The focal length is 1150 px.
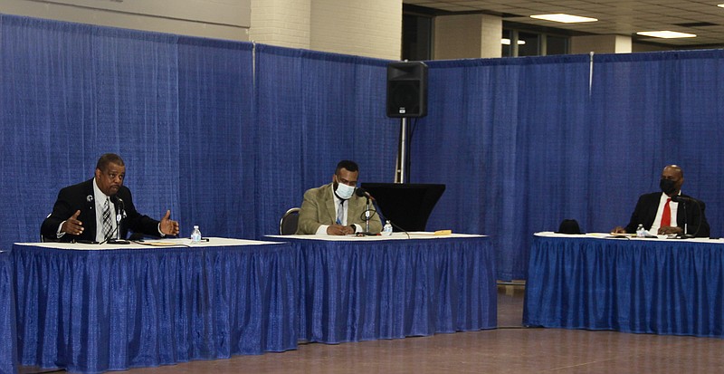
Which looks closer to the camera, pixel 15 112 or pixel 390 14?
pixel 15 112

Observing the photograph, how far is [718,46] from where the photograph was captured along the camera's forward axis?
68.2ft

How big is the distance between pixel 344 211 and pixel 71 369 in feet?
8.87

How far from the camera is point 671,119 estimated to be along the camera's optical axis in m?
10.5

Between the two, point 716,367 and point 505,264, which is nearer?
point 716,367

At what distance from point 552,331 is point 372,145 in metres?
3.39

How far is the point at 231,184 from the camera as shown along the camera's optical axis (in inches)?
391

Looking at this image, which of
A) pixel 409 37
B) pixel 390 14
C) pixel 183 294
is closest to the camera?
pixel 183 294

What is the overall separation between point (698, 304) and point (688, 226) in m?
0.75

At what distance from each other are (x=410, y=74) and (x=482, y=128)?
3.51 ft

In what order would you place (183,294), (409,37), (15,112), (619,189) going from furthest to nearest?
(409,37) > (619,189) > (15,112) > (183,294)

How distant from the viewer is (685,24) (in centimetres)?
1794

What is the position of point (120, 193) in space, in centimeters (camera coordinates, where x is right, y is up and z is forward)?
(-157, -4, 751)

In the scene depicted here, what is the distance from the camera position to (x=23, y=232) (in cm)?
838

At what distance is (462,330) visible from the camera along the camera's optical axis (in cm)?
858

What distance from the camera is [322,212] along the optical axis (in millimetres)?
8430

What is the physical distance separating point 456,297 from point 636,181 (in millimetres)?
3001

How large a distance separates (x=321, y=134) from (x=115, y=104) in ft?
8.00

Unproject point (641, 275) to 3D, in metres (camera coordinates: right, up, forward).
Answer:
(2.09, -0.66, 8.61)

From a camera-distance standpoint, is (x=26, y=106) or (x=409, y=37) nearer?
(x=26, y=106)

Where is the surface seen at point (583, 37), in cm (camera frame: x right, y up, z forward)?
(367, 248, 1909)

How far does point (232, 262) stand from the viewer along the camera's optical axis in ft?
23.1

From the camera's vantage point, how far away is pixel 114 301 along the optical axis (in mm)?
6469
